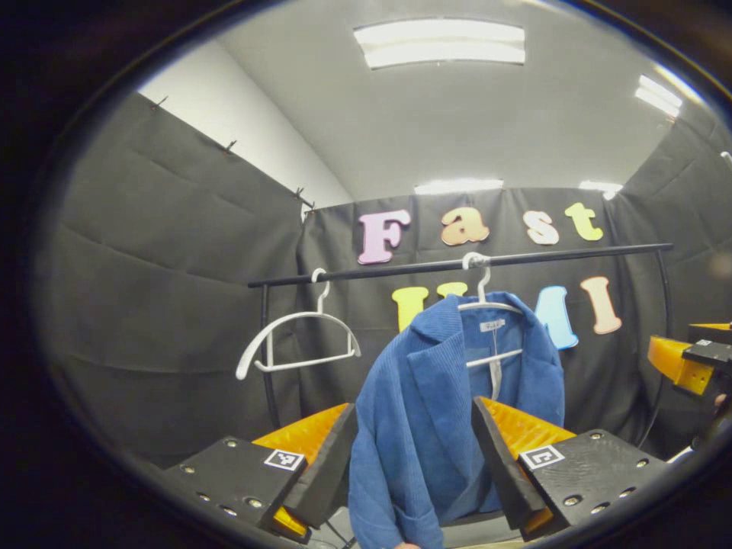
The distance between the lens and the point at (245,309) is 92 cm.
The point at (490,231) sits 98 cm from the camera.
By my estimate, the point at (226,309) is 83 cm from the camera.
